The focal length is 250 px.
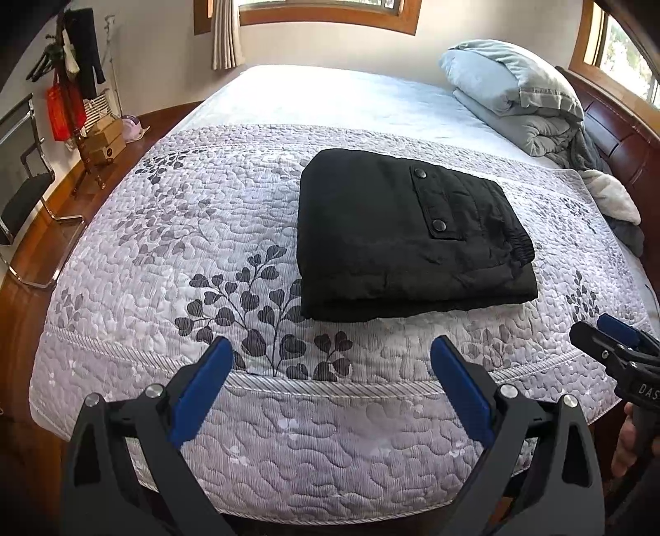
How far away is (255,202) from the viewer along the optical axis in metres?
0.37

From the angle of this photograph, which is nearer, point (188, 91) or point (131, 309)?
point (131, 309)

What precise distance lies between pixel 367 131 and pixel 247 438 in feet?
2.30

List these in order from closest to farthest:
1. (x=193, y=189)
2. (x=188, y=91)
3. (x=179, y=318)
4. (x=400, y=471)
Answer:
1. (x=400, y=471)
2. (x=179, y=318)
3. (x=193, y=189)
4. (x=188, y=91)

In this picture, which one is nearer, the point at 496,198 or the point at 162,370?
the point at 162,370

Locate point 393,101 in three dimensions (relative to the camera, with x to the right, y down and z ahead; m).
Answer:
(0.246, -0.674, 0.820)

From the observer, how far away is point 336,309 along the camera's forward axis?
0.22 metres

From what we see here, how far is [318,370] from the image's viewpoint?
231mm

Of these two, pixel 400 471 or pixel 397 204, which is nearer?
pixel 400 471

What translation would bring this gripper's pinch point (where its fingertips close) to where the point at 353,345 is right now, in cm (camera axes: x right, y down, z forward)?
(2.3, 3.9, 11.4)

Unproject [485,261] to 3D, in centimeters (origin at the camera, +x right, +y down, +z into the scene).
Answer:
(17.9, -1.2, 25.6)

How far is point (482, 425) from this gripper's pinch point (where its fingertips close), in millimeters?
87

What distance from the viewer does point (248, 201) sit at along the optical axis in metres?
0.37

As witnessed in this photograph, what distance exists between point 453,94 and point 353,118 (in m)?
0.89

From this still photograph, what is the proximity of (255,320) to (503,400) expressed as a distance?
241mm

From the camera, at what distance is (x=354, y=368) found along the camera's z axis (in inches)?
9.19

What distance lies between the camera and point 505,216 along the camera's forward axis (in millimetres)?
291

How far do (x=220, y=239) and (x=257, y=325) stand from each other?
0.14m

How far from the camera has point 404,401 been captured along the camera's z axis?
21.8 centimetres

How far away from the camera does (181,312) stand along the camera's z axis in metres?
0.25

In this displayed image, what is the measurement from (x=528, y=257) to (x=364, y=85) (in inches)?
42.32

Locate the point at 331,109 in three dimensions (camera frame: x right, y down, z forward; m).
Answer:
(0.000, -0.522, 0.694)

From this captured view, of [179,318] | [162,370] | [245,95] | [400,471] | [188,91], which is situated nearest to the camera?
[400,471]

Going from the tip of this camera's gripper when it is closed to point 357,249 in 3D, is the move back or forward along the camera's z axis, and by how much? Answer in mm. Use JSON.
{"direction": "forward", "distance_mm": 94}

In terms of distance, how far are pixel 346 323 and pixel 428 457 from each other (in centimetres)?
16.8

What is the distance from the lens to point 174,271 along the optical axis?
0.927 feet

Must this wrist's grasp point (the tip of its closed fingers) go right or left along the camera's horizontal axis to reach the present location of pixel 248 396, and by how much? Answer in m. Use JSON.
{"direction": "left", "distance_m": 0.078}
